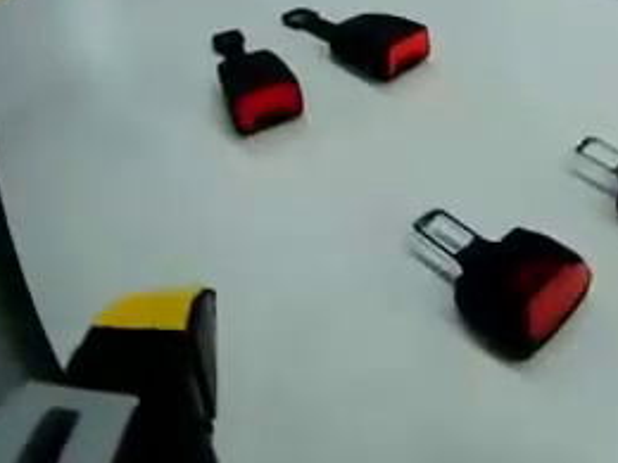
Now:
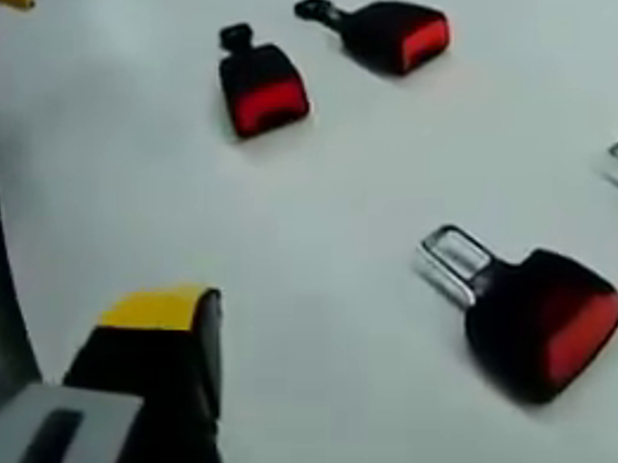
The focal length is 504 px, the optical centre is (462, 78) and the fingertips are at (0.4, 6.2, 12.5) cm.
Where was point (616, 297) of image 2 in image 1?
[584, 268]
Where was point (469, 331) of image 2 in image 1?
[457, 299]
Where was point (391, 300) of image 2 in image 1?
[384, 276]
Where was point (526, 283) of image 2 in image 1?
[506, 256]
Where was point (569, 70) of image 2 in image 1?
[539, 79]
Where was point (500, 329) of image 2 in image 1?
[485, 296]
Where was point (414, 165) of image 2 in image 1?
[402, 159]
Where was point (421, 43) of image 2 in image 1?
[405, 53]
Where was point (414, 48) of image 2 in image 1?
[399, 57]
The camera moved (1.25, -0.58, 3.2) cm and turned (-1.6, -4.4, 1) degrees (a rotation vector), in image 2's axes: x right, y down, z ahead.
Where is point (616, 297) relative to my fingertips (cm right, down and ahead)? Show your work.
Same point in image 1: (584, 268)
Lens distortion: too large to triangulate
Depth by eye ≈ 16.7 cm
Right of the camera ≈ 5.7 cm
Down from the camera ≈ 8.1 cm
From the fingertips = (right, down, depth) - fingertips = (5.7, 8.1, 16.7) - (0.4, 6.2, 12.5) = (5.3, 1.9, 4.2) cm
Between the fingers? no
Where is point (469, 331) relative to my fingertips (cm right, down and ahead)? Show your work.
Same point in image 1: (457, 299)
Lens distortion: too large to triangulate
Depth by eye ≈ 17.0 cm
Right of the camera ≈ 0.2 cm
Down from the camera ≈ 9.4 cm
From the fingertips = (right, down, depth) - fingertips = (0.2, 9.4, 17.0) - (0.4, 6.2, 12.5) = (-0.2, 3.2, 4.5) cm
Between the fingers? no
